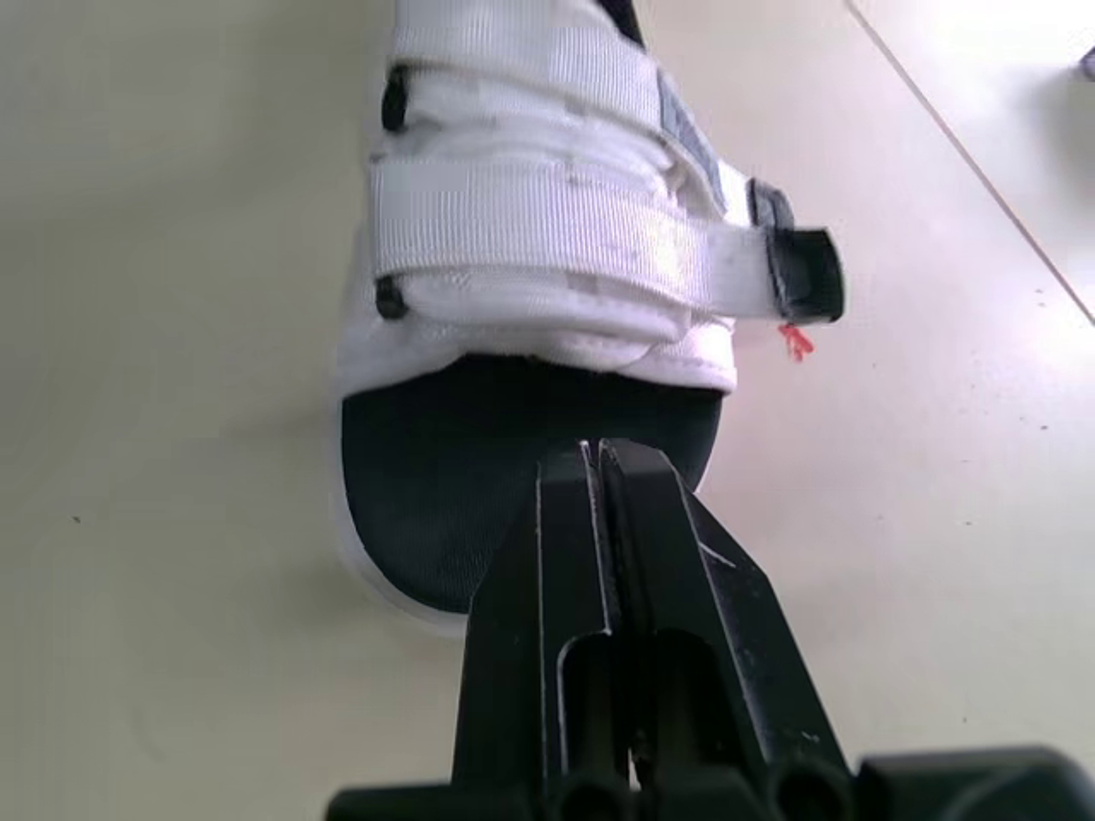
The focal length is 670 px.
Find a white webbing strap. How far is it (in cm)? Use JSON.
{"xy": [488, 218], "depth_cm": 11.3}
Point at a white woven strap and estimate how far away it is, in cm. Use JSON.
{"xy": [515, 41], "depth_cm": 12.5}
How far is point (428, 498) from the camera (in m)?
0.127
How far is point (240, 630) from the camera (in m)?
0.159
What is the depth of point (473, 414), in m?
0.133
